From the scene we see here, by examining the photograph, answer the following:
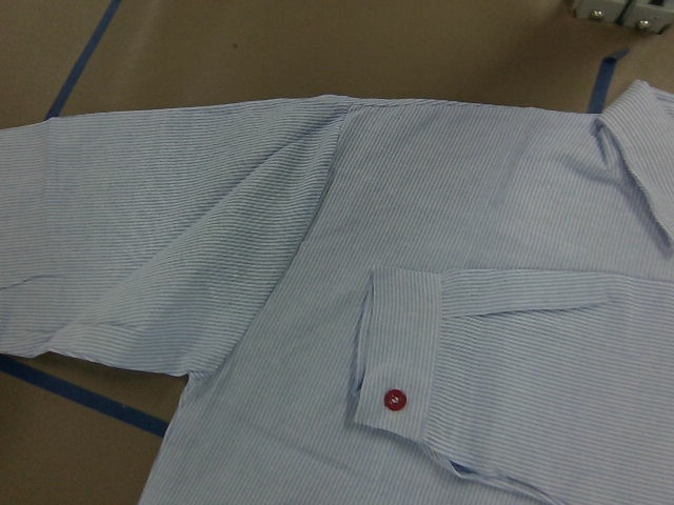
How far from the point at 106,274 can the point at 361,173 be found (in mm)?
193

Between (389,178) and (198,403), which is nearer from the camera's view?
(198,403)

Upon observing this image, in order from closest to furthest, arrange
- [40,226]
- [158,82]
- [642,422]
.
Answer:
[642,422] → [40,226] → [158,82]

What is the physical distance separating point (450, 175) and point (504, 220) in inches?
1.91

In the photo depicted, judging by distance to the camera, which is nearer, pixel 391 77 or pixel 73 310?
pixel 73 310

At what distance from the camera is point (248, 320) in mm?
323

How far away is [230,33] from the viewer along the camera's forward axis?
394mm

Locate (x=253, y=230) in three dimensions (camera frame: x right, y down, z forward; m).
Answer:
(-0.059, -0.014, 0.337)

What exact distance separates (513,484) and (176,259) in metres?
0.254

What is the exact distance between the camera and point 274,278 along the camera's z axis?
0.331 metres

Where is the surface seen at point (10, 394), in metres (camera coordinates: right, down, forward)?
(-0.220, 0.096, 0.324)

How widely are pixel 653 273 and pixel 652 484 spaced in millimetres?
124

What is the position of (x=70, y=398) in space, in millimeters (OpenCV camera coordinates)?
(-177, 97, 320)

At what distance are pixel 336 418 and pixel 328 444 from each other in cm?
1.6

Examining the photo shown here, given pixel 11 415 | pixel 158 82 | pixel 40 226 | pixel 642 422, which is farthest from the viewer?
pixel 158 82

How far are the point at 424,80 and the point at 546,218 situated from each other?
5.31 inches

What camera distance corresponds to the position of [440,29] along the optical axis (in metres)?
0.375

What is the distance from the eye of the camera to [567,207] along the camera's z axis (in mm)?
324

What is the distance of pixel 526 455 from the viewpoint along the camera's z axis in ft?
0.924

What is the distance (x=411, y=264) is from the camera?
321 mm

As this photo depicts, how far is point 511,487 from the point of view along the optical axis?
0.279m

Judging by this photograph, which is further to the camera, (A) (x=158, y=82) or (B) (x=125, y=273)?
(A) (x=158, y=82)

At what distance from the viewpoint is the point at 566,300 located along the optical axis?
0.304 meters
